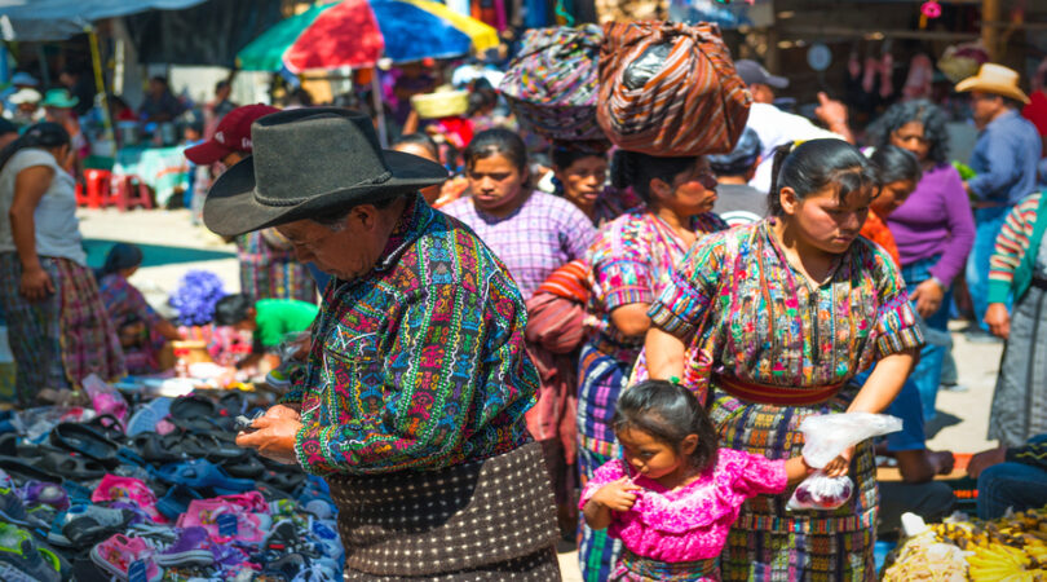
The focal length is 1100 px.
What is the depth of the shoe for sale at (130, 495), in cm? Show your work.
Endpoints: (91, 496), (164, 519)
Physical span ≈ 30.8 cm
Span in the image = √((164 - 91)² + (519 - 496)²) = 77 px
Depth = focal length × physical span / span in the image = 1100 × 30.8 / 77 = 440.0 cm
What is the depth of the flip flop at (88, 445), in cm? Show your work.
Endpoints: (50, 432), (119, 461)
Physical span ≈ 32.7 cm
Span in the image = √((119 - 50)² + (461 - 432)²) = 75 px
Depth = focal length × physical span / span in the image = 1100 × 32.7 / 75 = 479.6 cm
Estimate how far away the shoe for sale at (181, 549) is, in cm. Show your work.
Endpoints: (155, 557), (214, 557)
Physical span ≈ 20.7 cm
Span in the image = 214 - 155 = 59 px
Depth = focal length × physical span / span in the image = 1100 × 20.7 / 59 = 385.9 cm
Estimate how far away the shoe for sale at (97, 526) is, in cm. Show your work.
Endpoints: (61, 532), (133, 513)
Physical span ≈ 27.3 cm
Span in the image = √((133 - 61)² + (532 - 513)²) = 74 px
Depth = focal length × physical span / span in the image = 1100 × 27.3 / 74 = 405.8 cm
